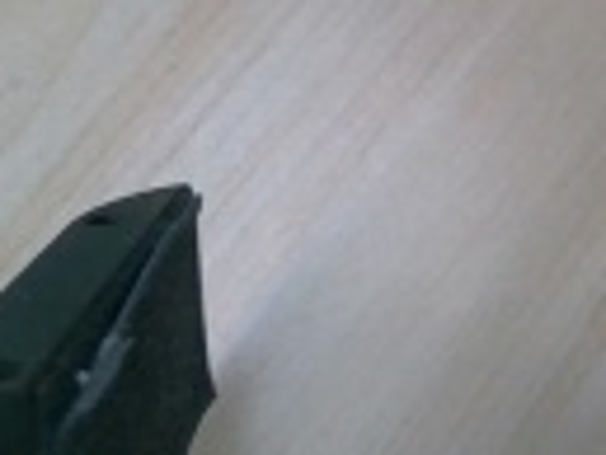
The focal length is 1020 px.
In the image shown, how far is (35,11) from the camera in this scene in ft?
0.485

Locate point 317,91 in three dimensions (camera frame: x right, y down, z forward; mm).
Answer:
(2, -19, 144)

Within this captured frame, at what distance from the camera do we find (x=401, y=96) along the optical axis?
143 mm

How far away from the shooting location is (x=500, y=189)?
0.453ft

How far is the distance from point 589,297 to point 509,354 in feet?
0.045

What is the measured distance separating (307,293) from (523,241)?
0.030 metres

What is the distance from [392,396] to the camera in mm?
128

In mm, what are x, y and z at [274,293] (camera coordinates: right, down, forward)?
(-3, 8, 133)

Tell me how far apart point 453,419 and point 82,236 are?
0.057 m

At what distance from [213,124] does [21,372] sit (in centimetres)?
7.6

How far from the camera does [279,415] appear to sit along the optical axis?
0.417ft

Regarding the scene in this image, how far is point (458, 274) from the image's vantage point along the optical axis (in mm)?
134

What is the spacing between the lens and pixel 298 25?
14.8cm

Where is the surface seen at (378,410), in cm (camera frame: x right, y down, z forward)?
(1.0, 2.3, 12.7)

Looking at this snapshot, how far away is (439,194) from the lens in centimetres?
13.8

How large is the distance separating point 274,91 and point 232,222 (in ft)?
0.067

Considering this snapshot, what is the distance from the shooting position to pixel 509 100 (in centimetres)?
14.3
